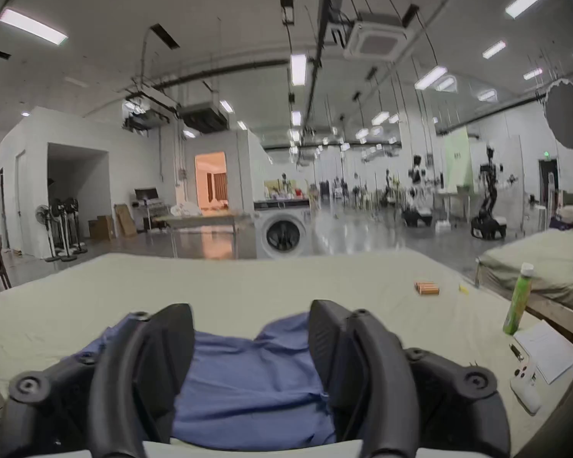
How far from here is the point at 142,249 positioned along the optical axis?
3.601 meters

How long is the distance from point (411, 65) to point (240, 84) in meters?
6.567

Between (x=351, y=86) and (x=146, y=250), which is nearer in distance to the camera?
(x=146, y=250)

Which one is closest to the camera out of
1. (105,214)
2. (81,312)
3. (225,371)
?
(225,371)

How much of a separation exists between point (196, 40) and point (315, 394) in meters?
7.023

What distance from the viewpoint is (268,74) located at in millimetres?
6713

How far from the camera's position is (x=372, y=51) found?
2824mm

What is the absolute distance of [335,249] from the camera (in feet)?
11.365

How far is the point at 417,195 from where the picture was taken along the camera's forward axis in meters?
4.403

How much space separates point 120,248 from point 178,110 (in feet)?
13.787

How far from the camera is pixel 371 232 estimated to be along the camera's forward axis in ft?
14.336

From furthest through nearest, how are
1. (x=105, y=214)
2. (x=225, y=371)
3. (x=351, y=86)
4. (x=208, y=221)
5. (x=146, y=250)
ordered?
(x=351, y=86) → (x=105, y=214) → (x=146, y=250) → (x=208, y=221) → (x=225, y=371)

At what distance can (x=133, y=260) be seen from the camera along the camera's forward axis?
3.700 feet

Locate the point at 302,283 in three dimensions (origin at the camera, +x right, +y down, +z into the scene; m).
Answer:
(0.065, 0.220, 0.863)

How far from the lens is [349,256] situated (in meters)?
1.156

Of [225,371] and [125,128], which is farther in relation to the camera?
[125,128]

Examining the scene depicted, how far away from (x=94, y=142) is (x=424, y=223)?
26.605ft

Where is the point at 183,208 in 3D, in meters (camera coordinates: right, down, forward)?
(-1.216, -0.230, 2.378)

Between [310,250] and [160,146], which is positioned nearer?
[310,250]

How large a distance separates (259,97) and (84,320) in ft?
32.607

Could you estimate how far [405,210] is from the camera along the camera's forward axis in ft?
14.972

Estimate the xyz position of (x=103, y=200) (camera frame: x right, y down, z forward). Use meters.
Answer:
(-4.810, -0.662, 4.339)

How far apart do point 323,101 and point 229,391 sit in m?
10.334
